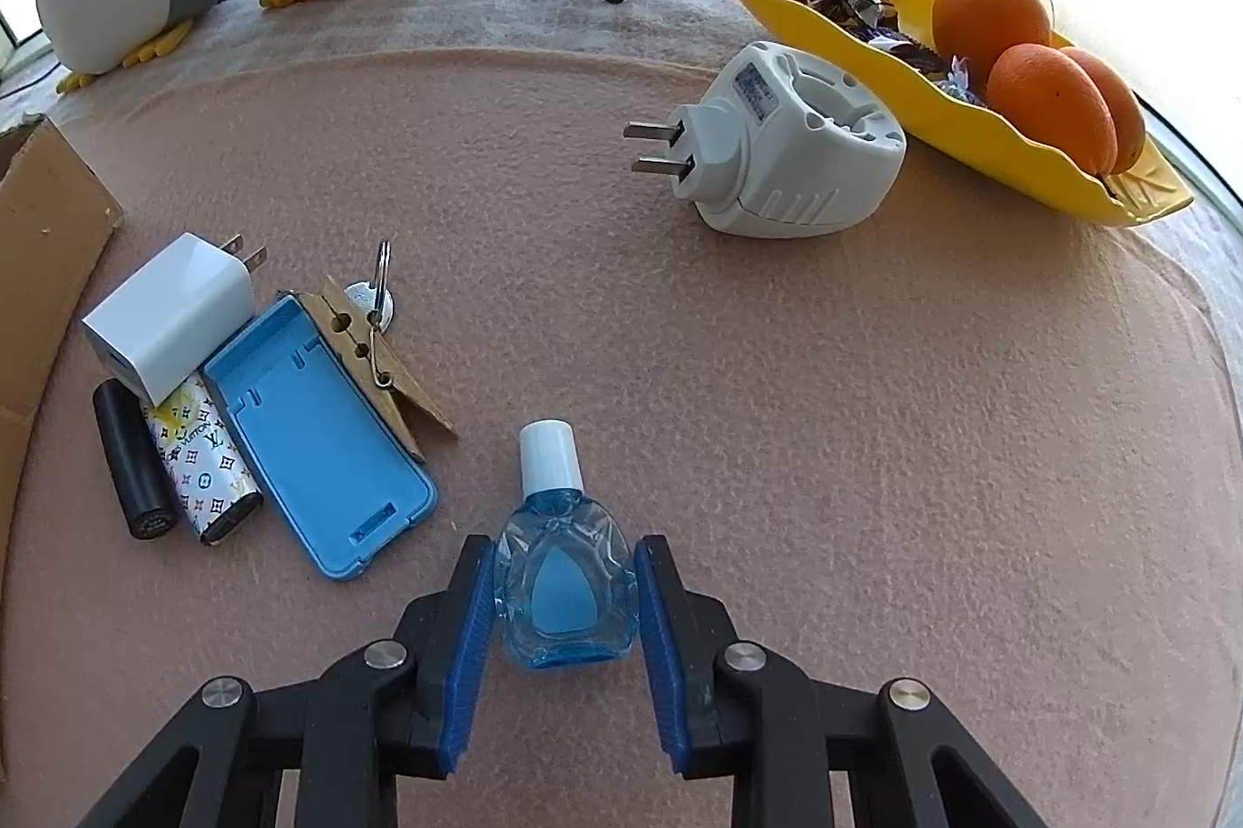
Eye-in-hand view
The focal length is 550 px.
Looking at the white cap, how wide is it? 1.3 cm
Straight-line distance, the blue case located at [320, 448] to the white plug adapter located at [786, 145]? 14.2 cm
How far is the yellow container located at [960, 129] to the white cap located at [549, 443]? 17.2 cm
